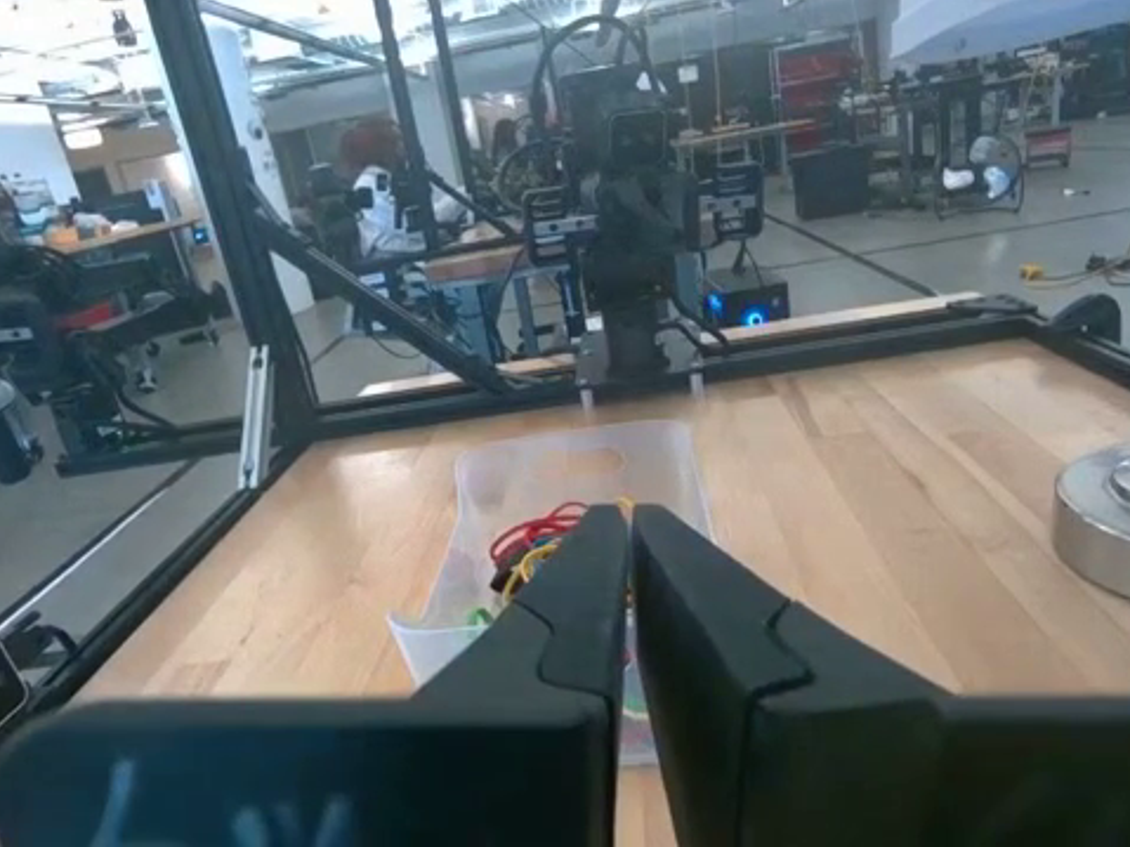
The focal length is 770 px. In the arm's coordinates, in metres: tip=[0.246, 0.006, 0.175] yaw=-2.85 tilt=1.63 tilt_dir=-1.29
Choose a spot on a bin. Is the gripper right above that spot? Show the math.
Bin: pixel (513, 553)
Where the gripper would land: below the picture
Error right in the picture ~ -0.061 m
Error up in the picture ~ 0.299 m
Picture right, in the arm's axes = (cos(yaw), sin(yaw)) = (cos(-2.85), sin(-2.85)) = (-0.958, -0.287)
Picture up, in the arm's axes = (-sin(yaw), cos(yaw)) = (0.287, -0.958)
Move = error right * picture right + error up * picture up = -0.061 * (-0.958, -0.287) + 0.299 * (0.287, -0.958) = (0.144, -0.269) m
New position = tip + move = (0.246, 0.006) + (0.144, -0.269) = (0.390, -0.263) m
Length of the move = sqrt(0.144**2 + (-0.269)**2) = 0.305 m
Lined up (within 0.02 m)? 0.305 >= 0.02, so no
